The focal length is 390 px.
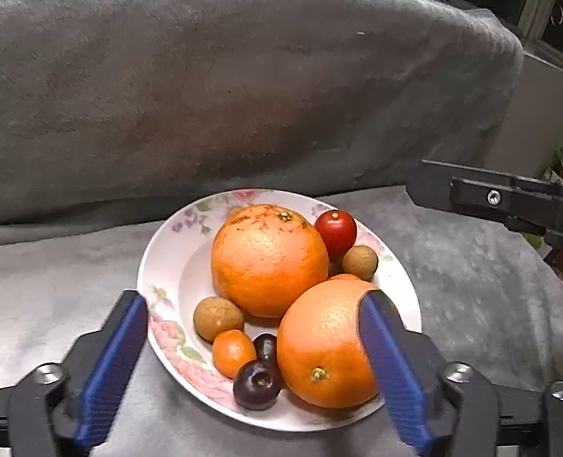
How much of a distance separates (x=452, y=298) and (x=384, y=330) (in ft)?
0.776

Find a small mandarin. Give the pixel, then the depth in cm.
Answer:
(233, 350), 19.2 cm

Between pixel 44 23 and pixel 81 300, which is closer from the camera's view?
pixel 44 23

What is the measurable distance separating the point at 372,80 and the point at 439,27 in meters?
0.084

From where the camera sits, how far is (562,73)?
440 mm

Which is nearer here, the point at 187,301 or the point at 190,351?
the point at 190,351

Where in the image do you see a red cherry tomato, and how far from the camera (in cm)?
[336, 231], 26.0 cm

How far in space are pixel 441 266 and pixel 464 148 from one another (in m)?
0.172

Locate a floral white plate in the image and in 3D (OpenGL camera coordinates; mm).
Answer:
(167,255), at (-71, -17, -233)

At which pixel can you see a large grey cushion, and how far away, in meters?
(135, 61), 0.186 meters

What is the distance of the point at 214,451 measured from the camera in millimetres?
177

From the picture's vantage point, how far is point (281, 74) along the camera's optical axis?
24.3 cm

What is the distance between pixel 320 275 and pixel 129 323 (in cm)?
14.2

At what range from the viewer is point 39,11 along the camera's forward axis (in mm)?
142

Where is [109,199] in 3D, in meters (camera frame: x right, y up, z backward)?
(-0.121, 0.019, -0.253)

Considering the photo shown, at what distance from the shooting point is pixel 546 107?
1.596 feet

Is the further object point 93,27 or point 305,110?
point 305,110

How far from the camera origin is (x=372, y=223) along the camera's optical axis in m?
0.345

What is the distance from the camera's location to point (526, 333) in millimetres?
283

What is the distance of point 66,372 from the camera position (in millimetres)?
73

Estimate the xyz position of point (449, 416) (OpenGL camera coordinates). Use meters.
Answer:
(0.035, -0.040, -0.068)
